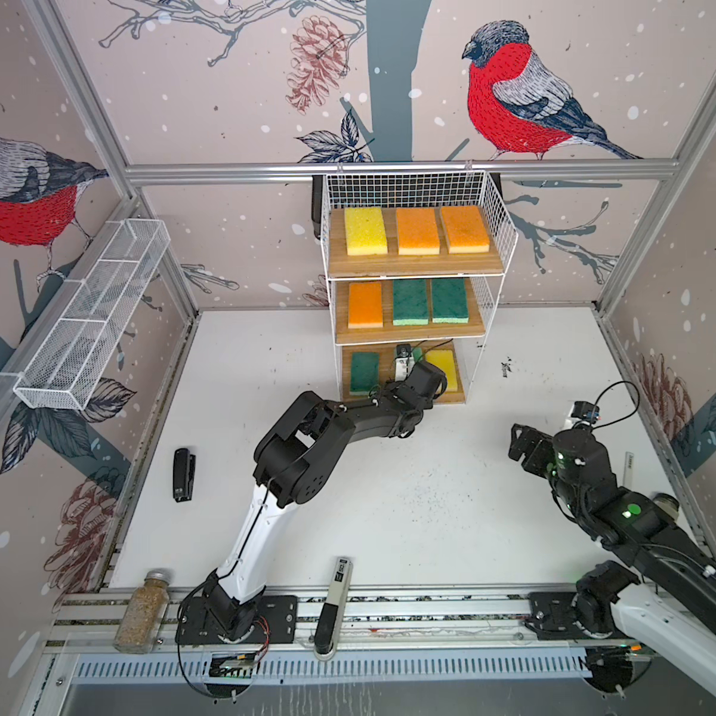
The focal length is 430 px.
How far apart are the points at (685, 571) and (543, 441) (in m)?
0.25
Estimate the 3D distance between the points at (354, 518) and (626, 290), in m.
0.94
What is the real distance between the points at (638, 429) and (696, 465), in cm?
12.2
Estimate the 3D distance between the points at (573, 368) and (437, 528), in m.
0.54
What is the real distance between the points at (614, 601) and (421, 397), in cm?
42.2
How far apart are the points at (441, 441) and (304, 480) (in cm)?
48.6
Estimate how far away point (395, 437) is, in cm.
76.8
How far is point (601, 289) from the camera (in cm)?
122.8
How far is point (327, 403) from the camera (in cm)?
62.0
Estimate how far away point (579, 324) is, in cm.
119.8
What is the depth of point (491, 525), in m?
0.86
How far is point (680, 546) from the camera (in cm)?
52.4
